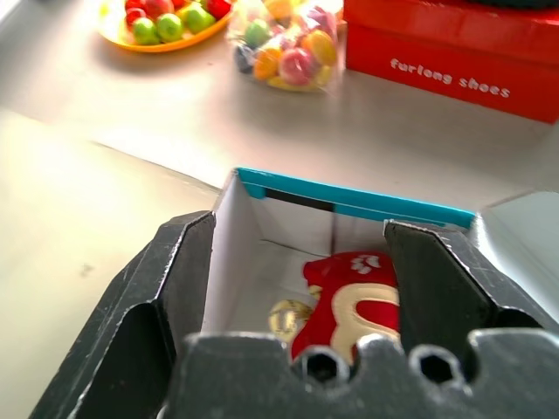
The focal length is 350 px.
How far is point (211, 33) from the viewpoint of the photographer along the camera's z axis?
0.43 m

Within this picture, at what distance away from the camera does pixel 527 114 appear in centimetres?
31.8

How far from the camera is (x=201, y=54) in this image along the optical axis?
1.398 ft

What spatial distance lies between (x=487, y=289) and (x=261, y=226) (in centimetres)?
20.1

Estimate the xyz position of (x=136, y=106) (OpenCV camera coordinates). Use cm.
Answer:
(-15.6, -11.6, 38.7)

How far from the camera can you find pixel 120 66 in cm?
42.9

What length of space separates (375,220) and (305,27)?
23.0 centimetres

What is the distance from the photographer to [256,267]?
0.850 ft

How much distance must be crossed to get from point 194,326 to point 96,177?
312mm

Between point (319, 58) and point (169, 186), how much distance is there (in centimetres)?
19.0

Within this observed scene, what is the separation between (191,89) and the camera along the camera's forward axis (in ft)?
1.29

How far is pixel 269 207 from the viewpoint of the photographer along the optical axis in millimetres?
232

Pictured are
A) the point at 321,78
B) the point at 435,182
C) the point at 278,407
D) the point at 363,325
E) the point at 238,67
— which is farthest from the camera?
the point at 238,67

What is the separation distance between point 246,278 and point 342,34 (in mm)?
286

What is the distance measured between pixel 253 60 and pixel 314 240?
215 millimetres

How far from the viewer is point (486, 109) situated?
1.087ft

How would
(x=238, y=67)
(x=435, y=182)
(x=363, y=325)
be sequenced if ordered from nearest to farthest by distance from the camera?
(x=363, y=325)
(x=435, y=182)
(x=238, y=67)

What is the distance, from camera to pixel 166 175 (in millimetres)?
332

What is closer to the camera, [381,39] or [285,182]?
[285,182]

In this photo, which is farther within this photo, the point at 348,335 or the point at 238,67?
the point at 238,67

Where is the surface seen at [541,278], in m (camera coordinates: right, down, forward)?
(0.148, 0.038, 0.190)

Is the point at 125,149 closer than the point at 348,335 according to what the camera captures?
No

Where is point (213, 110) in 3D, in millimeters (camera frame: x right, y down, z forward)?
(-66, -108, 371)
